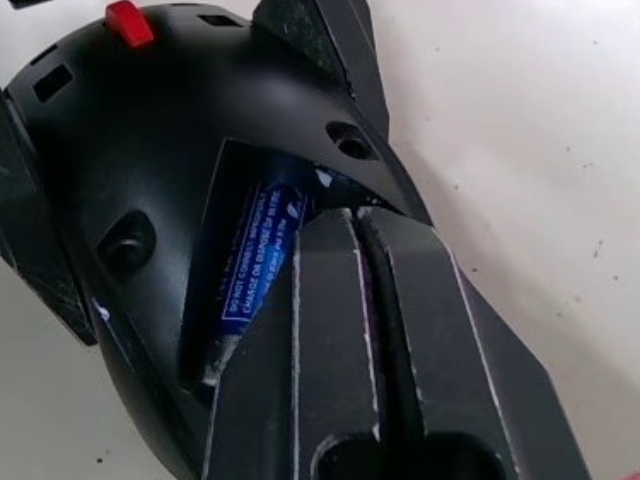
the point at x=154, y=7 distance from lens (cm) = 12.8
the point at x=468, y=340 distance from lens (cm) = 6.7
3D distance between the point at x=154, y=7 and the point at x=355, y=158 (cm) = 5.2
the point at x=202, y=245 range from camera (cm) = 9.5
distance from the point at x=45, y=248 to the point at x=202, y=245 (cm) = 2.4
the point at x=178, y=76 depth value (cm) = 11.0
